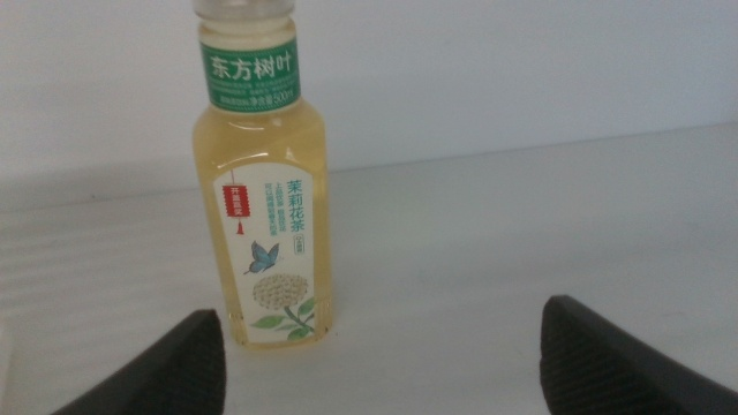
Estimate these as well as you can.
The left/right displacement of the bottle at x=260, y=131 relative to the tool tip is 5.0 centimetres to the left.
The along-axis distance from the fingertips to the bottle at x=260, y=131 works out to 11.8 centimetres.
In the end effector frame, the vertical misalignment between the approach axis and the bottle at x=260, y=131 is 1.9 centimetres up.
